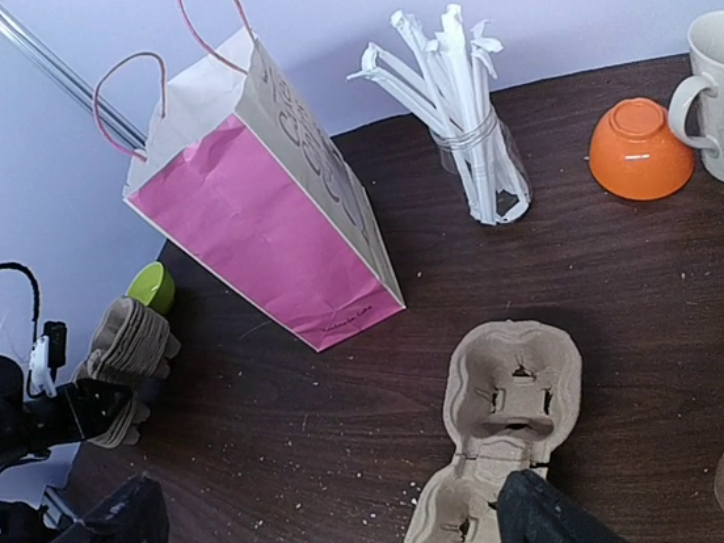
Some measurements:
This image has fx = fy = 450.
Prompt: Moving the orange bowl at x=640, y=163 the greatest distance sideways to touch a side border, which border, left or right, would it touch?
Response: left

Prompt: Pushed sideways the short way to the frame's border, which border does the orange bowl at x=640, y=163 hit, right or left?
Response: right

